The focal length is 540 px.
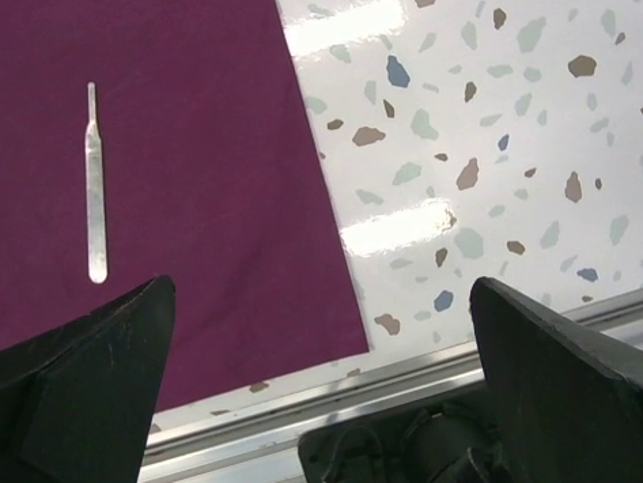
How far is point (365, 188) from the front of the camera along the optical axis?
0.351 meters

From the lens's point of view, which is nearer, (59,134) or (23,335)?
(59,134)

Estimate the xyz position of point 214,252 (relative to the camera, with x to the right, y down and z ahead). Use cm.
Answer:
(-7.0, 0.7, 35.0)

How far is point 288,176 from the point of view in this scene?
0.344m

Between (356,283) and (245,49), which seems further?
(356,283)

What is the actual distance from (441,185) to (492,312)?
9.15 inches

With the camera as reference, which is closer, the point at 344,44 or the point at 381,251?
the point at 344,44

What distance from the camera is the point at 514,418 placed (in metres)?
0.117

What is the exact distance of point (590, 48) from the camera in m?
0.342

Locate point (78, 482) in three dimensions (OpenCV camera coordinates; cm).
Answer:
(-4.2, 4.1, 9.3)

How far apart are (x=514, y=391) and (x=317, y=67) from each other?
0.263m

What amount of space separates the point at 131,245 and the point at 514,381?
28.3cm

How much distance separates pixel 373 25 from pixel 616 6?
0.160 meters

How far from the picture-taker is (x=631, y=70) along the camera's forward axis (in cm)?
34.6

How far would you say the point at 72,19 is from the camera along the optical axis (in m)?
0.316

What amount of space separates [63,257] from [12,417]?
0.297 m

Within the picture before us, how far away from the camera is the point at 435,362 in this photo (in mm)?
380

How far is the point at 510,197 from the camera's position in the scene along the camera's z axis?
14.13 inches

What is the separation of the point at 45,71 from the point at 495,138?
0.286 metres

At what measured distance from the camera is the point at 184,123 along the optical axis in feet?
1.091

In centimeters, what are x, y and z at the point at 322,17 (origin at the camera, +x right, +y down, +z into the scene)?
(0.1, -13.9, 32.7)
